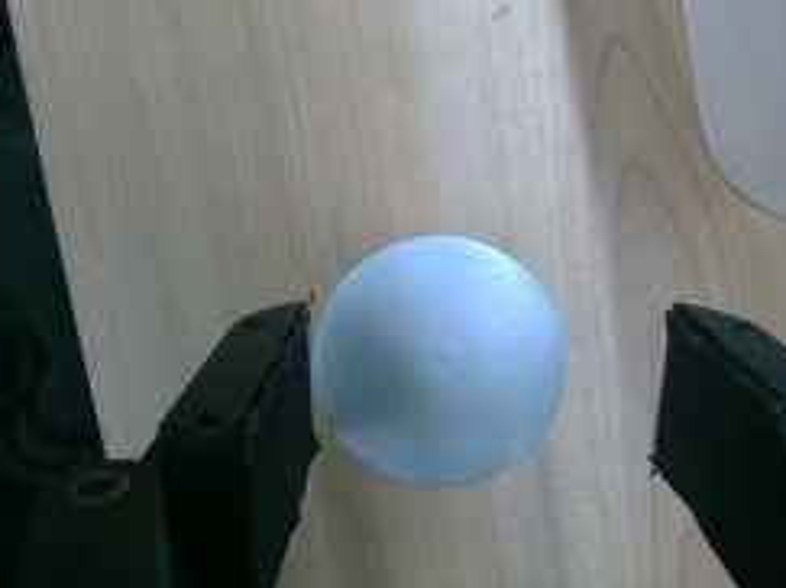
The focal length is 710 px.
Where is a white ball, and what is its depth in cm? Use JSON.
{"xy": [438, 347], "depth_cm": 10.9}
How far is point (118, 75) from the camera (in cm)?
16.0
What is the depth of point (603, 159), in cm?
16.4
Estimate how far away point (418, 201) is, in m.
0.163
